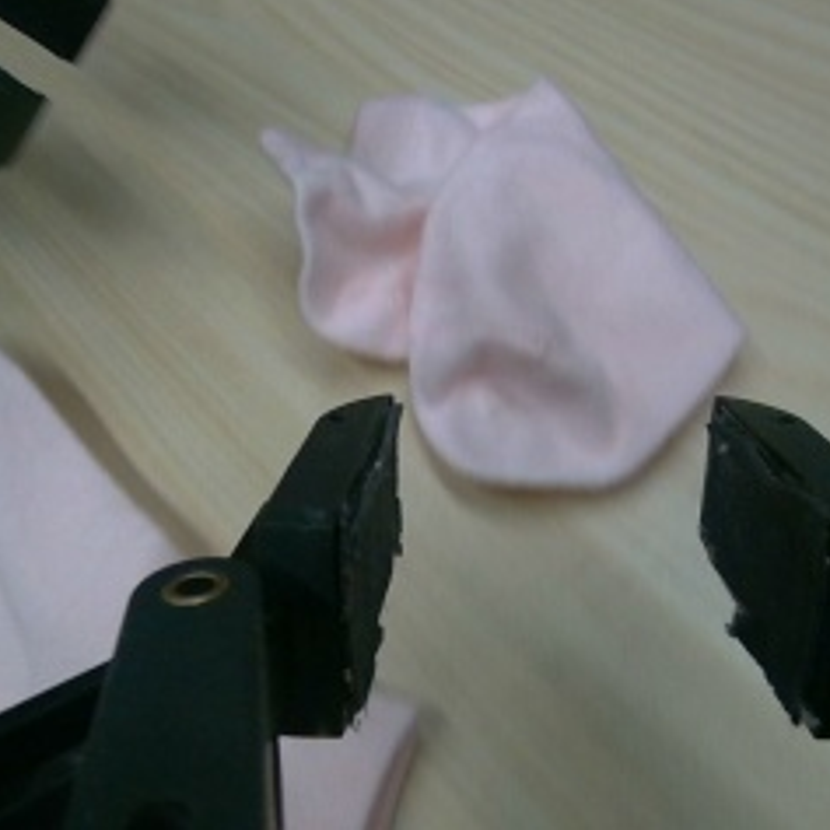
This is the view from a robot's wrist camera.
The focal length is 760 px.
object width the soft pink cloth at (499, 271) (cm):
7.2
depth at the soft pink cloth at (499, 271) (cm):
16.6
